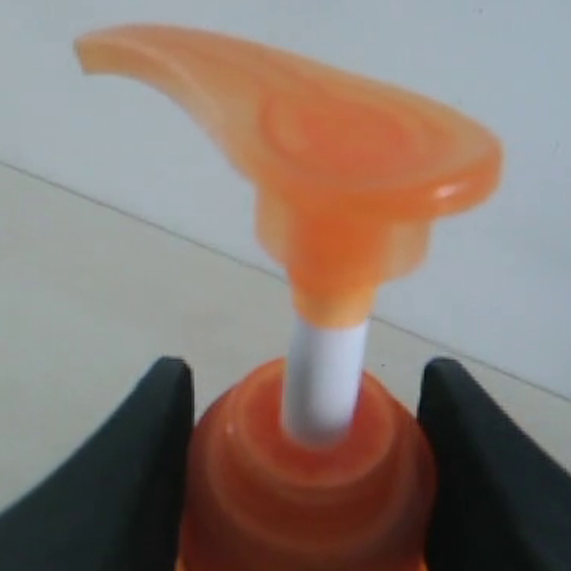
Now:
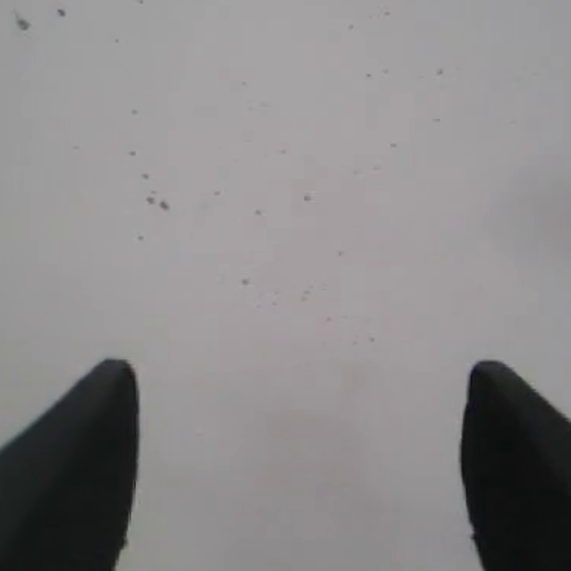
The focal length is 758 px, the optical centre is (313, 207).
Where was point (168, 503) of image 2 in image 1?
[542, 271]
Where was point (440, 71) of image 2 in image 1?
out of view
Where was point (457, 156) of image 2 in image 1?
out of view
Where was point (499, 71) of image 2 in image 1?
out of view
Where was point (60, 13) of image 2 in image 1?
out of view
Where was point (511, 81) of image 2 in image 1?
out of view
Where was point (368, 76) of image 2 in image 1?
out of view
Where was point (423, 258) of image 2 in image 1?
out of view
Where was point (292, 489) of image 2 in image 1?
out of view
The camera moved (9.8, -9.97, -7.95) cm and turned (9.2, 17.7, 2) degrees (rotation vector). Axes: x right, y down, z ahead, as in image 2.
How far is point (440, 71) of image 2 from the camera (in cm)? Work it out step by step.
Same point in image 1: out of view, so can't triangulate
Estimated depth ≈ 40.4 cm
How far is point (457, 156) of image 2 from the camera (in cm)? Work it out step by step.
Same point in image 1: out of view, so can't triangulate
Estimated depth ≈ 41.7 cm
